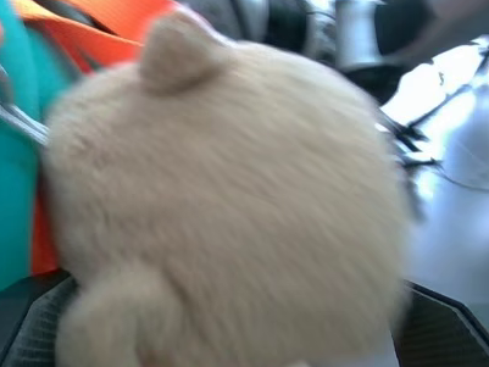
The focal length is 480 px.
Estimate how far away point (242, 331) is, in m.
0.08
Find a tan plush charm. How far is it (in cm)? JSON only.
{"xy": [224, 203], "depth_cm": 8.5}
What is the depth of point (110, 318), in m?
0.08
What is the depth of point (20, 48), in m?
0.09
